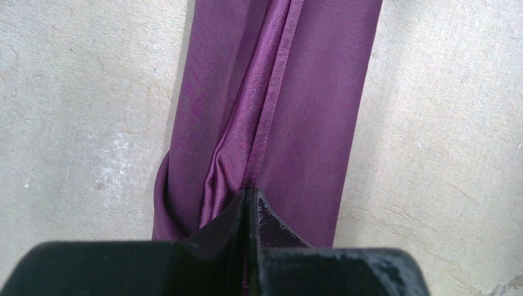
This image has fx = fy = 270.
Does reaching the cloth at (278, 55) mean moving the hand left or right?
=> right
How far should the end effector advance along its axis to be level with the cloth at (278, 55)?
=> approx. 5.0 centimetres
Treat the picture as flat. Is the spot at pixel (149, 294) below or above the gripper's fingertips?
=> below
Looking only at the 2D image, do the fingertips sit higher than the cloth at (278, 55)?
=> no
